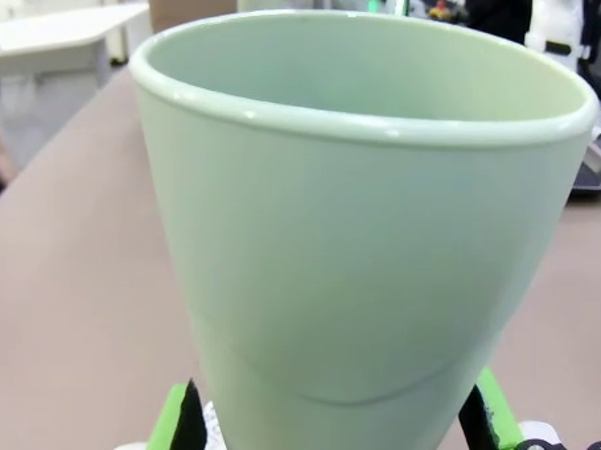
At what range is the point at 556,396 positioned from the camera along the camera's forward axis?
0.20 meters

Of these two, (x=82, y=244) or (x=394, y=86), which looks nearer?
(x=394, y=86)

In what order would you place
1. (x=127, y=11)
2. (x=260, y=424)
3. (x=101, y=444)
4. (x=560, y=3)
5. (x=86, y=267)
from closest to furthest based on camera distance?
(x=260, y=424) → (x=101, y=444) → (x=86, y=267) → (x=560, y=3) → (x=127, y=11)

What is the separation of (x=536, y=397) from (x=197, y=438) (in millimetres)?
165

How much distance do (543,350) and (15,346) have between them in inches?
11.05

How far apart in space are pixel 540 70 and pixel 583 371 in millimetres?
196

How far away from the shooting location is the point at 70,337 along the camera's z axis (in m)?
0.23

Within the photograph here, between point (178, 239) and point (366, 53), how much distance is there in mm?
67

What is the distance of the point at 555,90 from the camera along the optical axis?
81 mm

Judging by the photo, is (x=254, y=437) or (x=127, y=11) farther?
(x=127, y=11)

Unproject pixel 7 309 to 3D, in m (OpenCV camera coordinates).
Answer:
(-0.171, 0.049, 0.242)

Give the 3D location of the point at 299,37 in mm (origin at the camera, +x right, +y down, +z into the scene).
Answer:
(0, -45, 109)

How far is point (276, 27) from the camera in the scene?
0.350 feet

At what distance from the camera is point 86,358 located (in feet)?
0.72

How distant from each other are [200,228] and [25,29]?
4.961 feet

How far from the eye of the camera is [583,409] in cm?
19.4

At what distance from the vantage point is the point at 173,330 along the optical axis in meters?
0.24

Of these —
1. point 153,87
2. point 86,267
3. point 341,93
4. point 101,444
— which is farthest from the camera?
point 86,267

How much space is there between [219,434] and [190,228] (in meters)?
0.15

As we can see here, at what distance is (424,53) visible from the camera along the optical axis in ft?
0.35

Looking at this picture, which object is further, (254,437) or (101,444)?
(101,444)

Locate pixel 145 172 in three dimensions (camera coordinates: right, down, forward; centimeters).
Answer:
(-12.8, -4.4, 38.3)

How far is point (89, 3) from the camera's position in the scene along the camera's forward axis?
10.806ft
